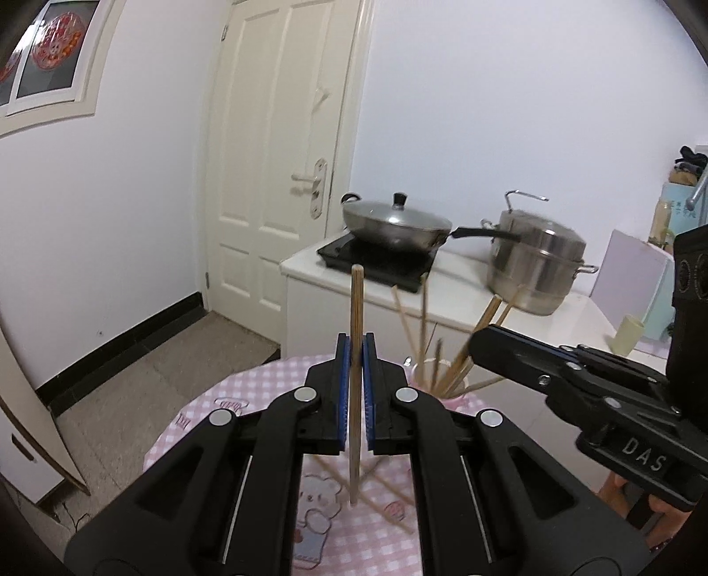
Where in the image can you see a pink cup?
[456,401]

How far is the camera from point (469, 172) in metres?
0.857

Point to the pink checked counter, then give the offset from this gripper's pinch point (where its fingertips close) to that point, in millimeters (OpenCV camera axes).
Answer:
(248, 390), offset (-169, 148, 251)

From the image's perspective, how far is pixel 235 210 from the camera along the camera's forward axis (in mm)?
1295

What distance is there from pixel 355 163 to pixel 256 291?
0.872 m

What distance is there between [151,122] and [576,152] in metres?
1.748

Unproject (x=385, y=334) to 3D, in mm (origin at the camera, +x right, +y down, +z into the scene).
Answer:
(67, 137, 617)

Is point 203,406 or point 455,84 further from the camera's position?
point 455,84

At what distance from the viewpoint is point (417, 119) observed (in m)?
0.855

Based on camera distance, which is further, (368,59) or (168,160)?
(168,160)

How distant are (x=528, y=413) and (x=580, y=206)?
737mm

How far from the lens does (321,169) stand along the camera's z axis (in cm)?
104.3

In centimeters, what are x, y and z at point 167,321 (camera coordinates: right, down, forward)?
(-117.6, 29.3, 140.5)

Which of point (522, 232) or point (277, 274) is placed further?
point (277, 274)

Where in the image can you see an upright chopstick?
(355, 319)

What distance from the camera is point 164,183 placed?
42.54 inches

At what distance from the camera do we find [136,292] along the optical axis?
1.126 meters

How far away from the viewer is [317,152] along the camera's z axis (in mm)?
1025

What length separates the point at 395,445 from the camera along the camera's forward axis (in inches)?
2.57

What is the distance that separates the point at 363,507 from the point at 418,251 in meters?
0.590
